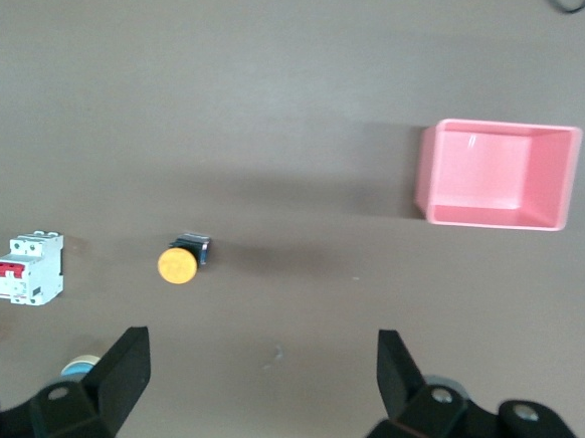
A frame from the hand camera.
end effector tip to the yellow button @ x=180, y=262 distance	262 millimetres
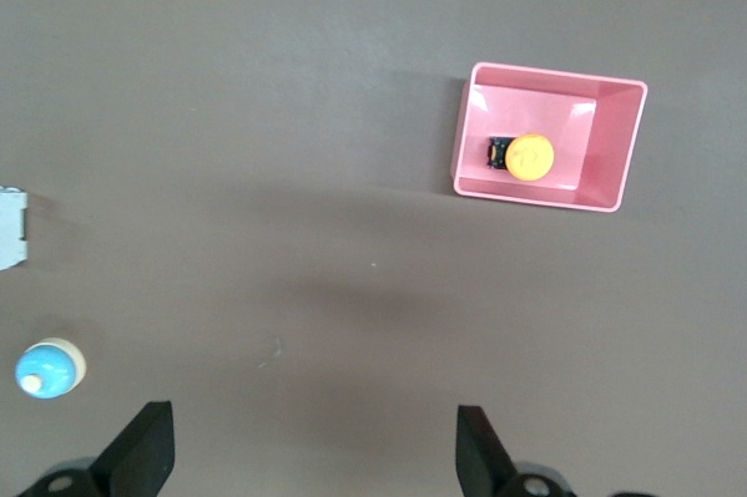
end effector tip to the button @ x=529, y=157 distance	306 millimetres
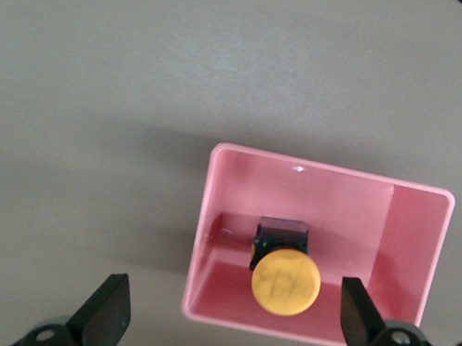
end effector tip to the pink tray @ x=408, y=246 distance	135 millimetres
